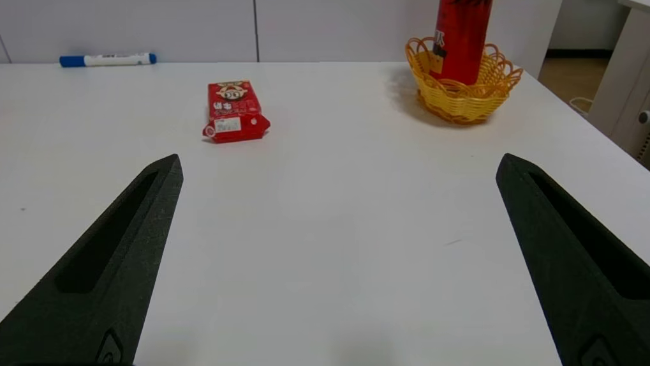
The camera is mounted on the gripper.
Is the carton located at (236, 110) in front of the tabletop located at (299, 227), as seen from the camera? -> no
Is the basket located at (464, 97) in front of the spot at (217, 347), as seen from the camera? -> no
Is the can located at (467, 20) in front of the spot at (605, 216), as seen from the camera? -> no
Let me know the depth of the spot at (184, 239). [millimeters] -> 301 mm
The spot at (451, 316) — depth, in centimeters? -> 25.1 cm
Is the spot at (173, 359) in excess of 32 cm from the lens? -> no
